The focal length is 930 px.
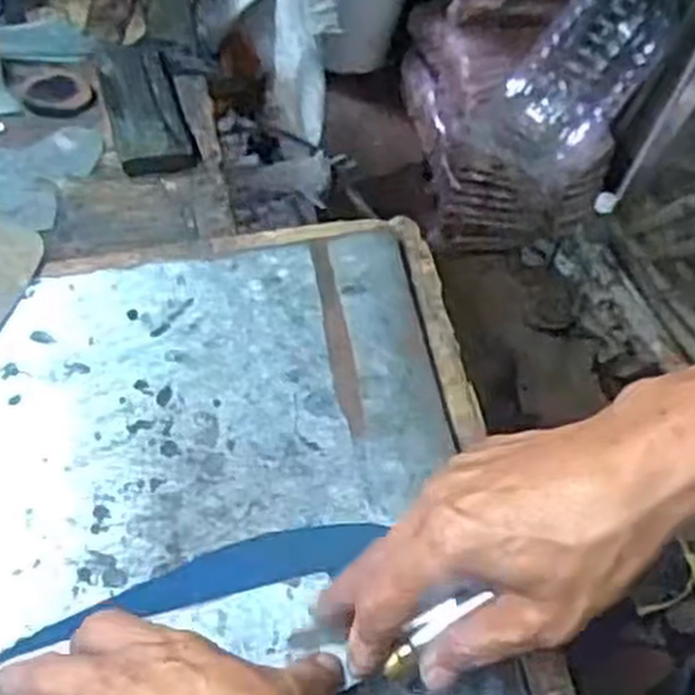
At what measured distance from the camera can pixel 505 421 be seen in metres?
1.705

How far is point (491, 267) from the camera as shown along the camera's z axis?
1.817m

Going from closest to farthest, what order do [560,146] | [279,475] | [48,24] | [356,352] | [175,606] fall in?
[175,606] < [279,475] < [356,352] < [48,24] < [560,146]

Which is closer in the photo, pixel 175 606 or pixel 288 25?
pixel 175 606

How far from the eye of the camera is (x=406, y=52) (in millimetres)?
2218

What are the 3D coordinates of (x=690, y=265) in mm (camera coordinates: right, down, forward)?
(622, -149, 1745)

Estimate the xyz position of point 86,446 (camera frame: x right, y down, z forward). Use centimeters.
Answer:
(-13.8, 5.2, 48.0)

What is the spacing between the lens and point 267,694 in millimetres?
293

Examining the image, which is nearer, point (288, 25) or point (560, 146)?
point (288, 25)

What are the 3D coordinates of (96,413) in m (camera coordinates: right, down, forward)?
(-0.136, 0.036, 0.493)

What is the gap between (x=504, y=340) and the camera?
70.55 inches

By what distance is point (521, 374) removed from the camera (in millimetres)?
1764

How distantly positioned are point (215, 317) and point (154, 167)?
7.13 inches

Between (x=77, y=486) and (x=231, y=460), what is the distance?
8.0cm

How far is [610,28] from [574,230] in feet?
1.185

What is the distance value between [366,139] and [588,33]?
2.093ft

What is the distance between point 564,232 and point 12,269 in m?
1.390

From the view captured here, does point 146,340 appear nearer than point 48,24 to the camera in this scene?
Yes

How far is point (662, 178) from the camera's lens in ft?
5.986

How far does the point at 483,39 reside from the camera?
194.1 cm

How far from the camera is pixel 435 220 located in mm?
1944

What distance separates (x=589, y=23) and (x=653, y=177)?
0.322 m

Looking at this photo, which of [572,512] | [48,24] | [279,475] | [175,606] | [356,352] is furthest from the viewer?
[48,24]
